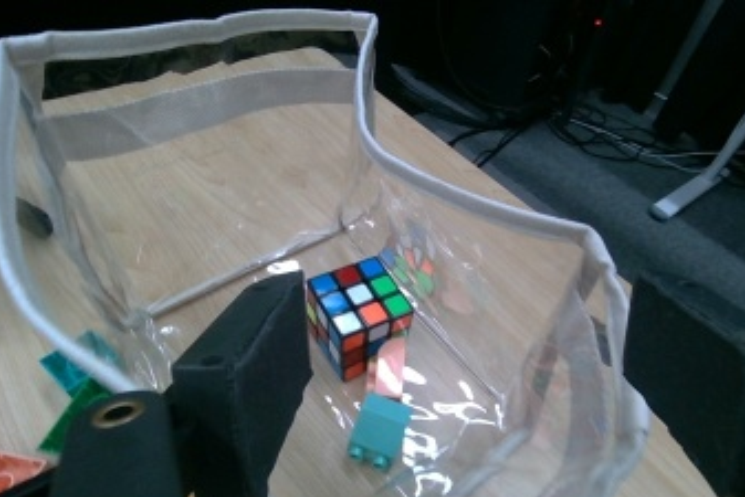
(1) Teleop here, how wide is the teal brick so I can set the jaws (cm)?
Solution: 3.2 cm.
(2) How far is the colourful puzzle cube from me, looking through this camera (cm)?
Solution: 32.1 cm.
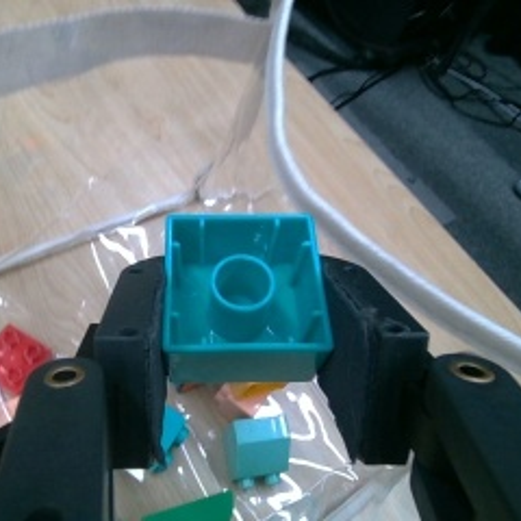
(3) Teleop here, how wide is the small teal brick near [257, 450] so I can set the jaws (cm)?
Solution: 3.5 cm.
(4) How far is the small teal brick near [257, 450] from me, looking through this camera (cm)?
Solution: 25.9 cm.
